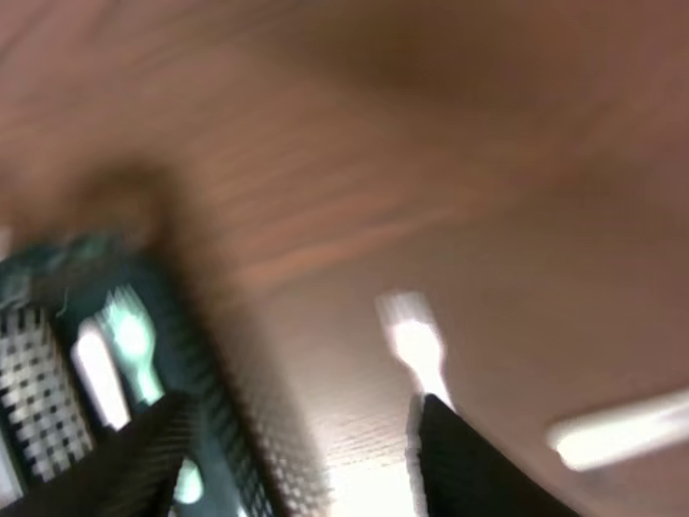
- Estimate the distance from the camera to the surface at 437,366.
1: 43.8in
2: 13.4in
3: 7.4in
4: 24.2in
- 2
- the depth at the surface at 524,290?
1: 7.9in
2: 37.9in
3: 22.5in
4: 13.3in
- 4
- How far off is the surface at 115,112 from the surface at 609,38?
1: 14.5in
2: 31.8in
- 1
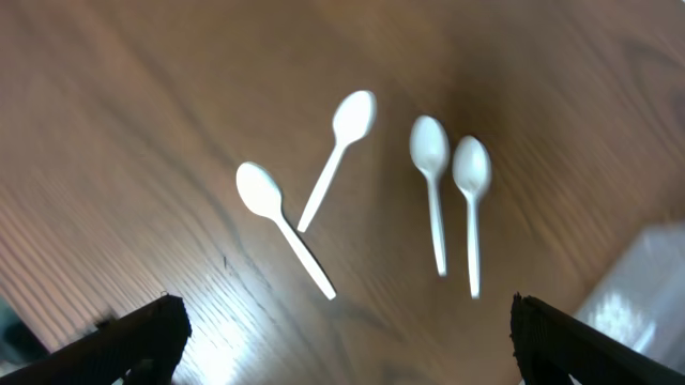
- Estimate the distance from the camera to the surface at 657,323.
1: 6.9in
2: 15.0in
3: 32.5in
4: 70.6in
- 2
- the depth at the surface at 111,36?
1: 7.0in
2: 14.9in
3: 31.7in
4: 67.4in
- 2
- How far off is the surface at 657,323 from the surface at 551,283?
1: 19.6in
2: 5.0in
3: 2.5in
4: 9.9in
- 2
